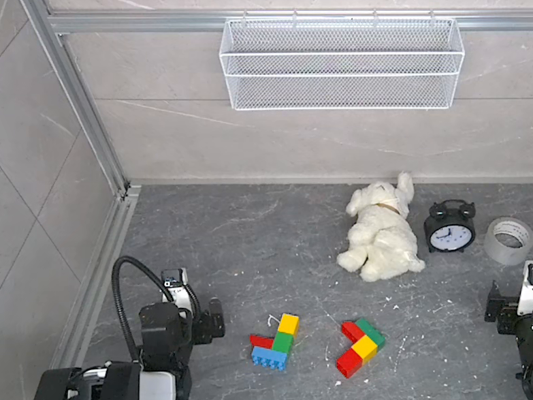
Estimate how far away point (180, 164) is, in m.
1.24
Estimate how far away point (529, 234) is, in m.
1.08
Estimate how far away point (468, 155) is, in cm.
121.1
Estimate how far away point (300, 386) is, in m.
0.91
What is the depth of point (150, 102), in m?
1.09
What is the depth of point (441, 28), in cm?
93.8
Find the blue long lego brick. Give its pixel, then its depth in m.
(264, 356), 0.915 m
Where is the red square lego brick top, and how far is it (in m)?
(350, 362), 0.913 m
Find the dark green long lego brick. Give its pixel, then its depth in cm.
(368, 330), 94.7 cm
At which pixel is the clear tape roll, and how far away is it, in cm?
(508, 240), 111.3 cm
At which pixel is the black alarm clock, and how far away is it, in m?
(449, 225), 1.037 m
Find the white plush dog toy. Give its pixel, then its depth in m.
(382, 247), 0.988 m
